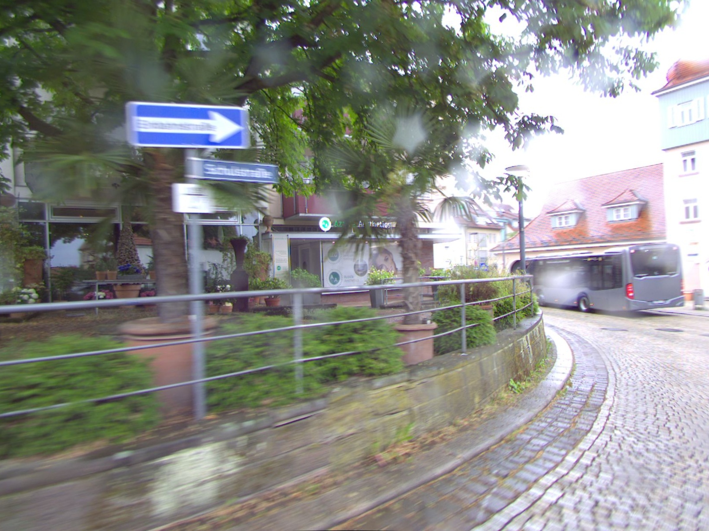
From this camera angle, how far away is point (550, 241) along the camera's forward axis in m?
37.5

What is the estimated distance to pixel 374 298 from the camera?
14333 millimetres

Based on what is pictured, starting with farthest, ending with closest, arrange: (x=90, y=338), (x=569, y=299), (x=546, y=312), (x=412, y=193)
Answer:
1. (x=569, y=299)
2. (x=546, y=312)
3. (x=90, y=338)
4. (x=412, y=193)

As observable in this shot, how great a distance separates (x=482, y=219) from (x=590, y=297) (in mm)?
55690

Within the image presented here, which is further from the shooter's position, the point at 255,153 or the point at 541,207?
the point at 541,207

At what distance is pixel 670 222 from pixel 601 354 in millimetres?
26488

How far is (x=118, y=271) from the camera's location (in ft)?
34.4

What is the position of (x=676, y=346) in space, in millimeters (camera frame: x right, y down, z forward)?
(7685, 1859, 10505)

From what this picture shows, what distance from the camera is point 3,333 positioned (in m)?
6.97

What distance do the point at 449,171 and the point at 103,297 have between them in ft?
34.9

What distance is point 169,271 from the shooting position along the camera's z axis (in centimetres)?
354

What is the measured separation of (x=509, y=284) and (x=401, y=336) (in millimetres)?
2979

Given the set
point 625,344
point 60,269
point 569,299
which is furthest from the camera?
point 569,299

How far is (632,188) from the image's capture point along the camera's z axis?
117 feet

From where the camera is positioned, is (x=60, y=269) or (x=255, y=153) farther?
(x=60, y=269)

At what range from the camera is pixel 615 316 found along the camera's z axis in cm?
1894

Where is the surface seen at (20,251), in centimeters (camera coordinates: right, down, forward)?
(-841, -35, 1088)

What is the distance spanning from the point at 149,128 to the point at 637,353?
999 cm

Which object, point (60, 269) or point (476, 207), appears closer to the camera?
point (476, 207)

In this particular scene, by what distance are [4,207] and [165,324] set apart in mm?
10629

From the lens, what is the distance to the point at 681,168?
1145 inches

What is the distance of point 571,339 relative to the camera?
1150 cm

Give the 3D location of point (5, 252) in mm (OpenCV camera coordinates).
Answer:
(-7453, -262, 9230)
